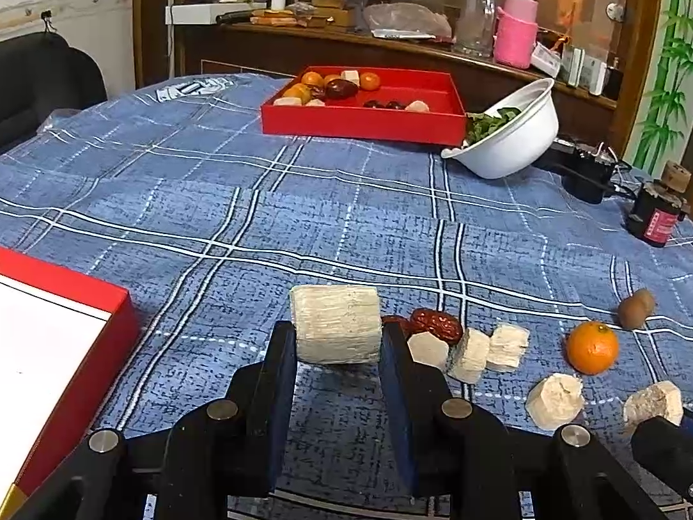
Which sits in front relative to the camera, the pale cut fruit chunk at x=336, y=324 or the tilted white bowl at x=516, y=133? The pale cut fruit chunk.
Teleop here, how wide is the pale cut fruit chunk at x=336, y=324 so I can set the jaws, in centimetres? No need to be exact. Best guess: 3 centimetres.
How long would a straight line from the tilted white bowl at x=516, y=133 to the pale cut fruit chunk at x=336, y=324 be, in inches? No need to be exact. I'd say 12 inches.
